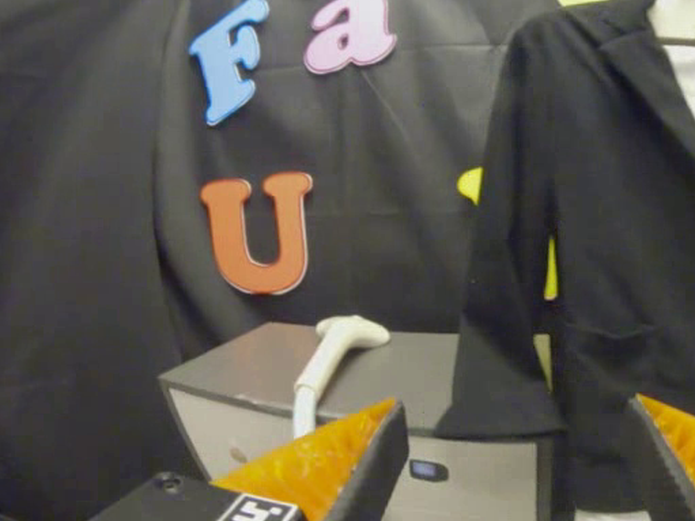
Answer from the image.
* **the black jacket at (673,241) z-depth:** 30.6 centimeters
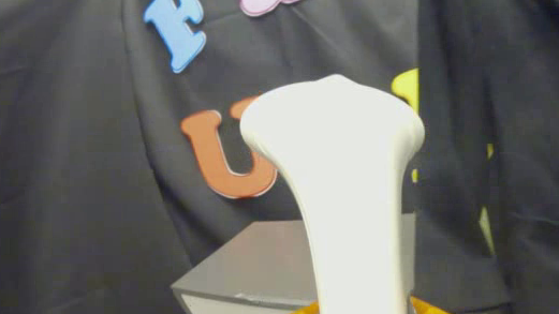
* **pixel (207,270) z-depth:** 62.1 centimeters
